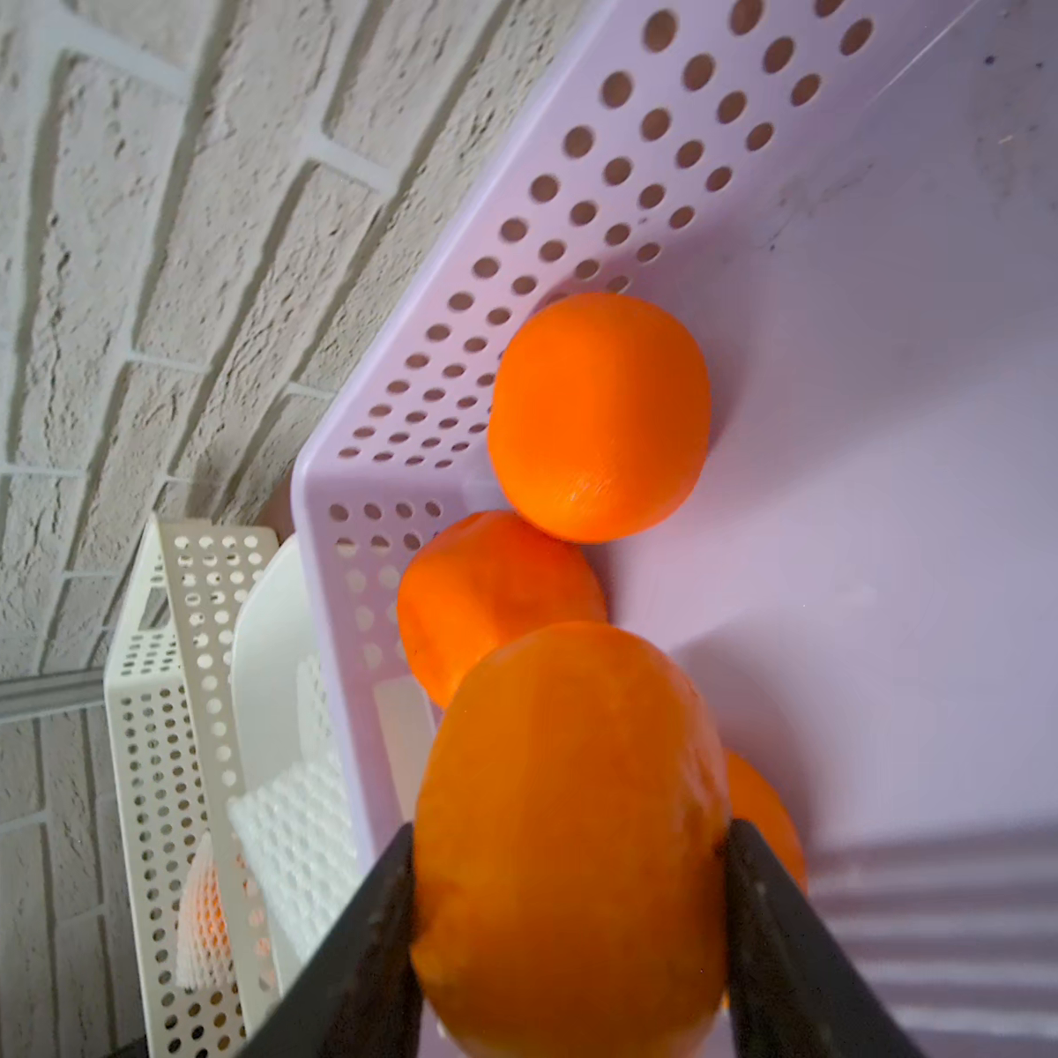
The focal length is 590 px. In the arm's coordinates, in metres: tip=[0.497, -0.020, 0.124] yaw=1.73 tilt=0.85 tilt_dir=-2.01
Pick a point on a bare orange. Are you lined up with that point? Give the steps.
Bare orange: at (495, 582)
Spot straight below the gripper: (584, 858)
Error right in the image ≈ -0.086 m
Error up in the image ≈ 0.029 m
Image right, in the arm's axes = (cos(yaw), sin(yaw)) = (cos(1.73), sin(1.73)) = (-0.159, 0.987)
Image up, in the arm's axes = (-sin(yaw), cos(yaw)) = (-0.987, -0.159)
Move = error right · image right + error up · image up = -0.086 · (-0.159, 0.987) + 0.029 · (-0.987, -0.159) = (-0.015, -0.089) m
Target = tip + move = (0.497, -0.020) + (-0.015, -0.089) = (0.482, -0.109) m
Length of the move = √((-0.015)² + (-0.089)²) = 0.090 m
Lined up (within 0.02 m)? 0.090 ≥ 0.02, so no
